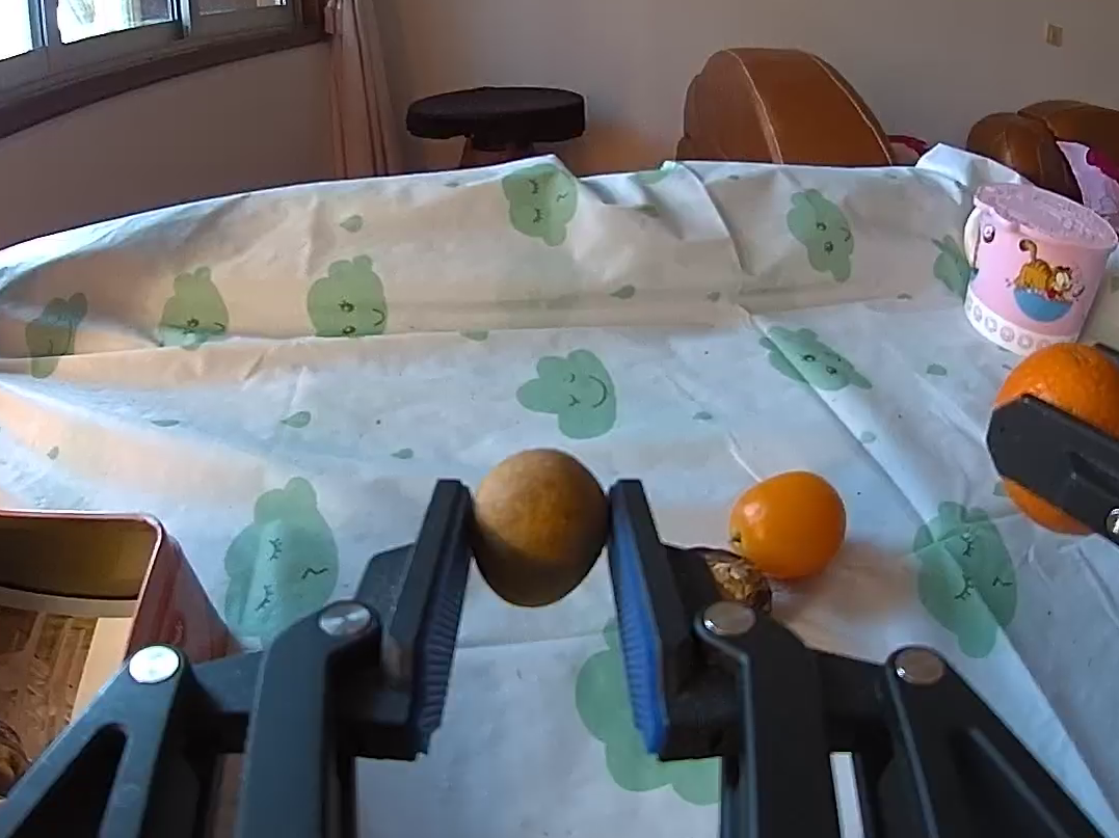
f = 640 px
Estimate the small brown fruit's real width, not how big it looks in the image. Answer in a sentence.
The true width of the small brown fruit is 2.4 cm.
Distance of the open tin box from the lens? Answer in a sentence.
The photo places the open tin box at a depth of 15.1 cm.
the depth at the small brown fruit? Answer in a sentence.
Looking through the camera, the small brown fruit is about 10.5 cm away.
